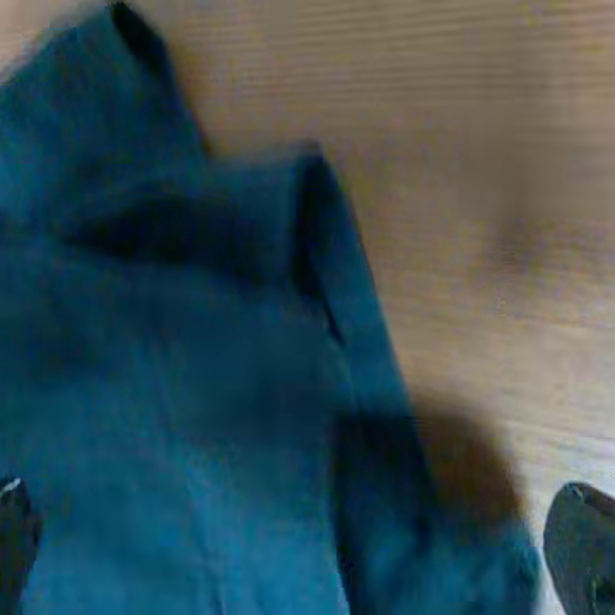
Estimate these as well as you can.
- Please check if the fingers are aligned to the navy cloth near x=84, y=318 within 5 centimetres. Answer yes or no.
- No
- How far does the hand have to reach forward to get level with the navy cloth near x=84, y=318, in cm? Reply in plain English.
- Projected onto the approach axis, the distance from the fingertips to the navy cloth near x=84, y=318 comes to 7.9 centimetres.
